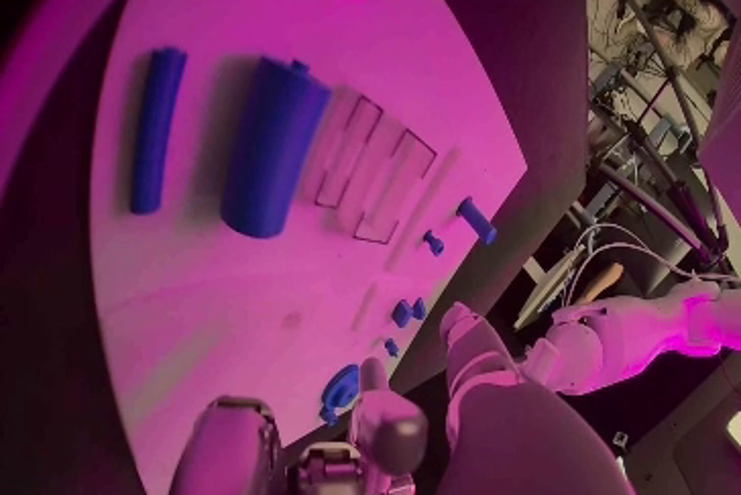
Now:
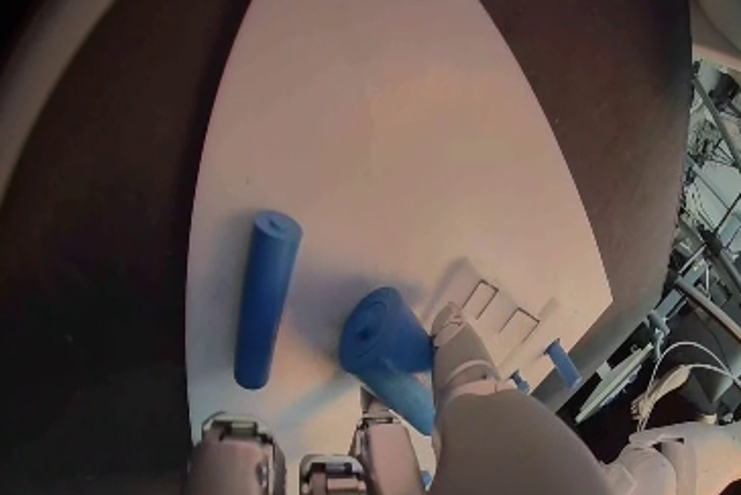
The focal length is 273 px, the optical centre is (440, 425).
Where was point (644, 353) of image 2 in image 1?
[576, 253]
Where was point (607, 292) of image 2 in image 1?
[520, 158]
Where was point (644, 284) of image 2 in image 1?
[561, 156]
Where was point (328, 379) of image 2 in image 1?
[222, 221]
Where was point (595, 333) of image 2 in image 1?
[515, 207]
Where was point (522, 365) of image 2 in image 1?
[436, 224]
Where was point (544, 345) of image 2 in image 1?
[455, 201]
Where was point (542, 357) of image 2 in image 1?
[457, 218]
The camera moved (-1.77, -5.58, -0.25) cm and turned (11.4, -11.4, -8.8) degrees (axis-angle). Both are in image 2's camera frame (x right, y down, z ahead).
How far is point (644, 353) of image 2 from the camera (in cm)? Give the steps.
Same point in image 1: (576, 253)
Lens distortion: too large to triangulate
Depth ~ 127.2 cm
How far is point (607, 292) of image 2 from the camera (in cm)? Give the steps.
Same point in image 1: (520, 158)
Lens distortion: too large to triangulate
Depth ~ 27.9 cm
